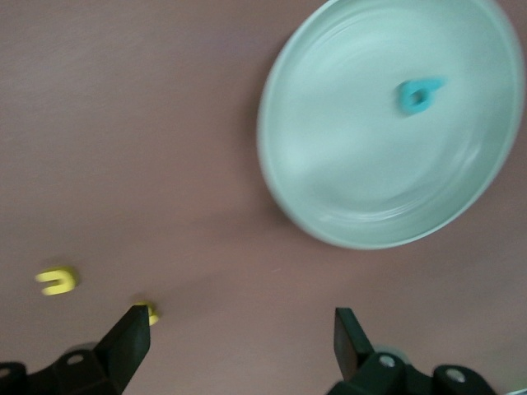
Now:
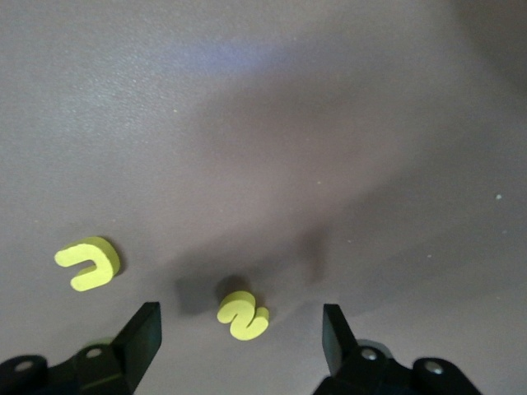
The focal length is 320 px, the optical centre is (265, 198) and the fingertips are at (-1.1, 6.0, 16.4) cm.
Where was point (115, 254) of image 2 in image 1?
[75, 276]
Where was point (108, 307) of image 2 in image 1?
[63, 304]
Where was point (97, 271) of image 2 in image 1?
[61, 285]
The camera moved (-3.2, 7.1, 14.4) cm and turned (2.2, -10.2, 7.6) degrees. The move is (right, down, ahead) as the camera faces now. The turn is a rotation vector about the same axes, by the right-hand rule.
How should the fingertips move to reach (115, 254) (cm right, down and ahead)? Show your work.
Match in image 1: (75, 276)
Lens distortion: small
With the camera's turn undone = (75, 276) rotated by (-2.2, 10.2, -7.6) degrees = (155, 302)
Parallax in y = 302 - 254 = 48 px
Pixels from centre = 302 - 198 = 104 px
Depth = (focal length · move down - pixels from centre · move ahead) / parallax = (320 · 7.1 - 104 · 14.4) / 48 = (2272 - 1497.6) / 48 = 774.4 / 48 = 16.1 cm
Right of the camera = (x - centre x) · depth / focal length = (115 - 265) · 16.1 / 320 = -7.5 cm
Down from the camera = (y - centre y) · depth / focal length = (254 - 198) · 16.1 / 320 = 2.8 cm
From the fingertips = (right, down, depth) - fingertips = (-7.5, 2.8, 16.1) - (-1.1, 6.0, 16.4) = (-6.4, -3.2, -0.3) cm
Would the fingertips close on that exact spot? no
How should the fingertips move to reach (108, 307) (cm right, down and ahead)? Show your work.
Match in image 1: (63, 304)
Lens distortion: small
With the camera's turn undone = (63, 304) rotated by (-2.2, 10.2, -7.6) degrees = (148, 329)
Parallax in x = 148 - 108 = 40 px
Pixels from centre = 148 - 265 = -117 px
Depth = (focal length · move right - pixels from centre · move ahead) / parallax = (320 · (-3.2) - (-117) · 14.4) / 40 = (-1024 - (-1684.8)) / 40 = 660.8 / 40 = 16.5 cm
Right of the camera = (x - centre x) · depth / focal length = (108 - 265) · 16.5 / 320 = -8.1 cm
Down from the camera = (y - centre y) · depth / focal length = (307 - 198) · 16.5 / 320 = 5.6 cm
From the fingertips = (right, down, depth) - fingertips = (-8.1, 5.6, 16.5) - (-1.1, 6.0, 16.4) = (-7.0, -0.4, 0.1) cm
Would the fingertips close on that exact spot? no
